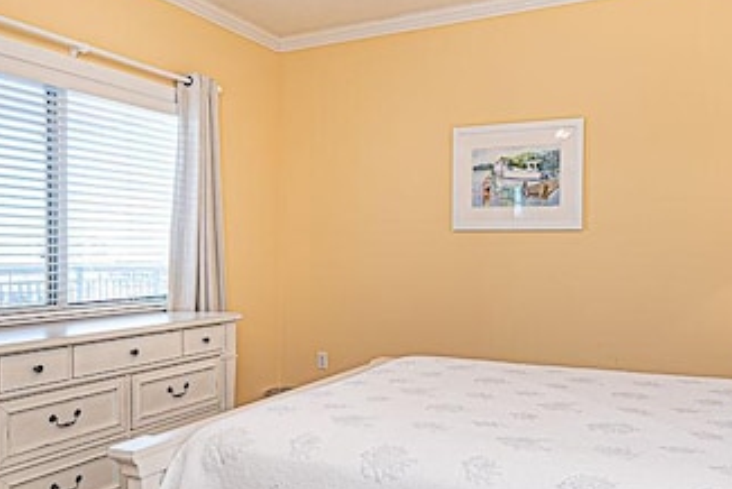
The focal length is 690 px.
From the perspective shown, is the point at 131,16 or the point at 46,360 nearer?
the point at 46,360

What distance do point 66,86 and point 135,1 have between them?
2.22 feet

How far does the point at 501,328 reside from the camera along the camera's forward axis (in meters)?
3.98

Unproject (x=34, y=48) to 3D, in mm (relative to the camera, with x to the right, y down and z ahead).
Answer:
(-1448, -863, 3116)

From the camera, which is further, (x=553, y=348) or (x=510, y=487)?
(x=553, y=348)

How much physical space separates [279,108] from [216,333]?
187 cm

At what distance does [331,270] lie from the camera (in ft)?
15.0

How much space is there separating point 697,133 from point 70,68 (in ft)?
10.1

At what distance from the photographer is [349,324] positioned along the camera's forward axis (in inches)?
177

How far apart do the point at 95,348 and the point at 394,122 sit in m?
2.31

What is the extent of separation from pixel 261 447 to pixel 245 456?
0.15 feet

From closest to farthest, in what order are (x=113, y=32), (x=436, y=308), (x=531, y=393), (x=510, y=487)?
1. (x=510, y=487)
2. (x=531, y=393)
3. (x=113, y=32)
4. (x=436, y=308)

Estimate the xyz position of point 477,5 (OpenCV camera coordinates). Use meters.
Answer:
(0.66, -1.40, 4.01)

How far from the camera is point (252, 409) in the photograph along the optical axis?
2072 millimetres

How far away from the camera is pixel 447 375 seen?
2643mm

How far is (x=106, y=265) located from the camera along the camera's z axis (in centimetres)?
357

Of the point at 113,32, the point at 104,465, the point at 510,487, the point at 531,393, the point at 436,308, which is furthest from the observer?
the point at 436,308

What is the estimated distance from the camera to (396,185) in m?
4.34

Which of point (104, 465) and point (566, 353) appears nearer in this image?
point (104, 465)

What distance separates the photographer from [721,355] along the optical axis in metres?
3.40

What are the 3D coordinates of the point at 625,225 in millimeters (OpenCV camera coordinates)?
(1396, -102, 3645)

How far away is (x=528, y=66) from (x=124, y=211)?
235 centimetres

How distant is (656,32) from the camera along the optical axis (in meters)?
3.56
